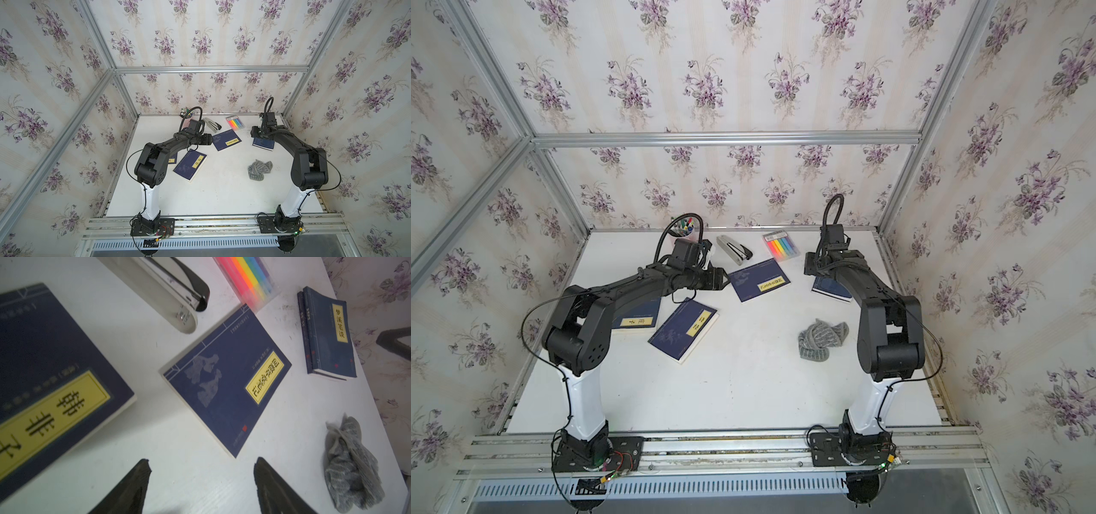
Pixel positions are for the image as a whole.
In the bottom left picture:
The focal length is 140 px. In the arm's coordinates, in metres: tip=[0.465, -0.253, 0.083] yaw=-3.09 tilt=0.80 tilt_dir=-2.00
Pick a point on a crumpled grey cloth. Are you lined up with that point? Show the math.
Crumpled grey cloth: at (349, 466)
Spot straight below the gripper: (174, 445)
Gap right in the image: about 0.303 m
Gap up in the image: about -0.051 m
Image right, in the arm's axes = (cos(yaw), sin(yaw)) = (cos(-3.09), sin(-3.09)) = (-0.999, -0.052)
Image up, in the arm's axes = (-sin(yaw), cos(yaw)) = (0.052, -0.999)
Move = gap right * image right + gap up * image up = 0.303 * (-0.999, -0.052) + (-0.051) * (0.052, -0.999) = (-0.305, 0.035) m
New position = tip + move = (0.465, -0.253) + (-0.305, 0.035) = (0.160, -0.218) m
Distance to move = sqrt((-0.305)^2 + 0.035^2) = 0.307 m
Lined up (within 0.02 m)? 0.307 >= 0.02, so no
